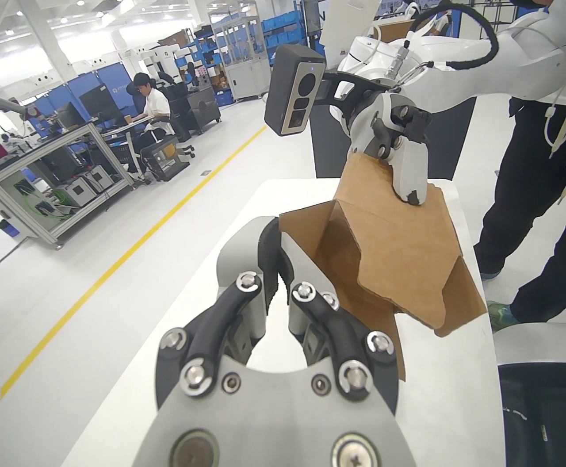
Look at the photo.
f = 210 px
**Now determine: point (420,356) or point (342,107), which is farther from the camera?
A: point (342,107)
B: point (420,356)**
B

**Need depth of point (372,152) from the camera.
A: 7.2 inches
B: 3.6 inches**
A

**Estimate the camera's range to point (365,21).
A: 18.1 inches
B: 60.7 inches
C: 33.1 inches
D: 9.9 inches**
C

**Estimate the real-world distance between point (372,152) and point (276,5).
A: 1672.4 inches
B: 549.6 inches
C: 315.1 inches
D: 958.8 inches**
C

